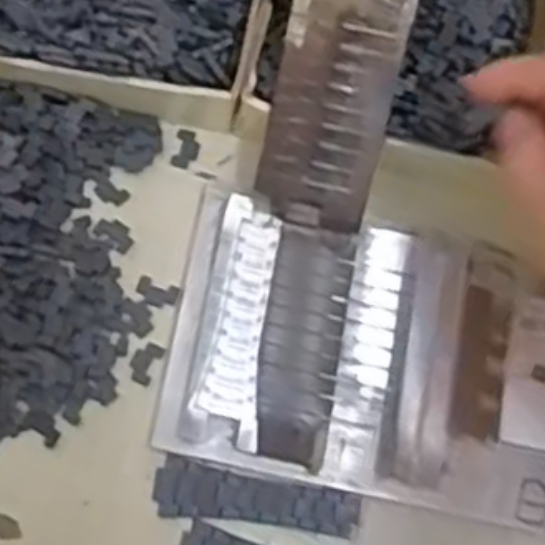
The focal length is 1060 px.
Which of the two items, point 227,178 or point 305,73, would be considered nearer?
point 305,73

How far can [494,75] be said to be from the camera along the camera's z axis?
36.8cm

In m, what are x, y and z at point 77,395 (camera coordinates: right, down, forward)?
(-0.083, 0.052, 0.447)

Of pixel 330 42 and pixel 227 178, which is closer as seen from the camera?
pixel 330 42

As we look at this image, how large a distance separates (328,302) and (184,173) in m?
0.09

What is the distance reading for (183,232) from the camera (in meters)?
0.47

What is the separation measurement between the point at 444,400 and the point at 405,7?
16.0 centimetres

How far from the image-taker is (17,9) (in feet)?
1.45

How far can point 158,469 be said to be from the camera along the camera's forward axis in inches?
17.64

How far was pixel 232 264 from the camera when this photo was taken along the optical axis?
1.489 ft

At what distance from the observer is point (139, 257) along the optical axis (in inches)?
18.39

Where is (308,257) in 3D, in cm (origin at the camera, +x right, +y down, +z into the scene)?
(1.5, -0.7, 45.7)

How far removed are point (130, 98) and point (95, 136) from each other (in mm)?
24

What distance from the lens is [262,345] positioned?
0.45 m

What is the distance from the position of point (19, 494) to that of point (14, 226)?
0.369ft

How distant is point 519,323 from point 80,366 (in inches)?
7.23

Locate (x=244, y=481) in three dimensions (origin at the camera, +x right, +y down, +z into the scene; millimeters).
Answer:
(-12, 87, 449)

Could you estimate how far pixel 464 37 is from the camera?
46.3 centimetres

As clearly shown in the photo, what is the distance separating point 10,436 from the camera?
444 millimetres
